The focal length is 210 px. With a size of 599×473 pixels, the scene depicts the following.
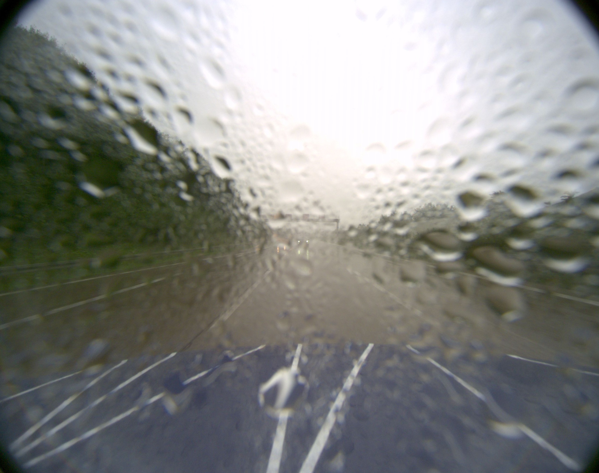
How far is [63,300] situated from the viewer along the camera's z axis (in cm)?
627

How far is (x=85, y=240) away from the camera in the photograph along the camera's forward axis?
1439 centimetres

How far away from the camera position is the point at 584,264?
5878 mm

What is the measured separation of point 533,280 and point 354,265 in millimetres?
6763

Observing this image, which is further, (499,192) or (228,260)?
(499,192)

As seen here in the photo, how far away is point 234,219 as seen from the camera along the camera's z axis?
52.5m

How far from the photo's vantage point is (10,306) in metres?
5.74

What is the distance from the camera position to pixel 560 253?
6.17 m

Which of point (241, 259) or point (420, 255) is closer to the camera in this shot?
point (420, 255)

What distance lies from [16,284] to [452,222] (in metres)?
35.1

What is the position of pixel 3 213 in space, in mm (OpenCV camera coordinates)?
(-14512, -1256, 10271)

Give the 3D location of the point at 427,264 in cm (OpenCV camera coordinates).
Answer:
(695, 139, 1150)

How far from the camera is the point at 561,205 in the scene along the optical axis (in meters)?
24.3

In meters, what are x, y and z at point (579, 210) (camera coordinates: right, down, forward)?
(30.95, -3.10, 23.37)

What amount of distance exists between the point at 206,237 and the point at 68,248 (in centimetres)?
2022

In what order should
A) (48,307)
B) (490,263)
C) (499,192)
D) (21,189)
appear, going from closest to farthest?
(48,307)
(490,263)
(21,189)
(499,192)

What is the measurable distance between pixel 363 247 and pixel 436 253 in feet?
41.7

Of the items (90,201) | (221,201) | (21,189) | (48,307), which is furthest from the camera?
(221,201)

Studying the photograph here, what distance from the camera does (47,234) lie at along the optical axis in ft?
40.6

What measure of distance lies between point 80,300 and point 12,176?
12845mm

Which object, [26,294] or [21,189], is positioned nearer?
[26,294]

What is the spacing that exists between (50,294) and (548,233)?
639 inches

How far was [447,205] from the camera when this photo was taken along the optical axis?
156ft
